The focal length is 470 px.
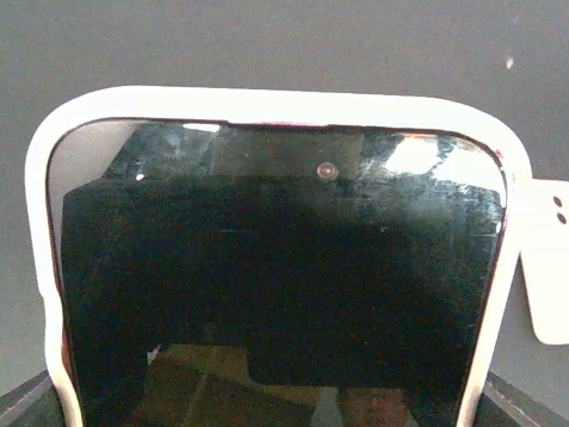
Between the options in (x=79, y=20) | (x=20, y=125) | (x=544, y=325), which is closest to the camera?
(x=20, y=125)

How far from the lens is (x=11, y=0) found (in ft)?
1.154

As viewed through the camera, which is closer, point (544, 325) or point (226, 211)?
point (226, 211)

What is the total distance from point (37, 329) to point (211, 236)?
270 millimetres

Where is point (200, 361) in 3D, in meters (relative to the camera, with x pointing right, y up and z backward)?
(-0.015, -0.027, -0.085)

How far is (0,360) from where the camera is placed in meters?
0.282

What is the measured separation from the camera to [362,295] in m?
0.083

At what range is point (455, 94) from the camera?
47.4 centimetres

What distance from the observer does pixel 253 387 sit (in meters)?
0.087

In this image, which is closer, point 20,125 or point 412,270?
point 412,270

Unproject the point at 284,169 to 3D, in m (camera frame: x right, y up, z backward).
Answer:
(0.000, 0.007, -0.078)

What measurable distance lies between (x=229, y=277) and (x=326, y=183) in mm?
23

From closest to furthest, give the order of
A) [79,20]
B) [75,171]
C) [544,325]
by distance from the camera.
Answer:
[75,171] < [79,20] < [544,325]

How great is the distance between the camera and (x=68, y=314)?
0.080m

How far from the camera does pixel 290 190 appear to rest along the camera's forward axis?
0.079 metres

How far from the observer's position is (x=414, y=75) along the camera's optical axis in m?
0.463

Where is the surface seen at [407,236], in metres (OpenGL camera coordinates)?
(0.021, -0.004, -0.081)

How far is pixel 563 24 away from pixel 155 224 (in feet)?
2.080

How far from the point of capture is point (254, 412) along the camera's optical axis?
3.45 inches

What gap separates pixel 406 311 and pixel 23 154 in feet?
1.052

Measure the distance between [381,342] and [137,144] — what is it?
5.5cm

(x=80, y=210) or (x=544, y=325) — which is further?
(x=544, y=325)

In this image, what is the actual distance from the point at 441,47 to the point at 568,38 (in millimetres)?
184
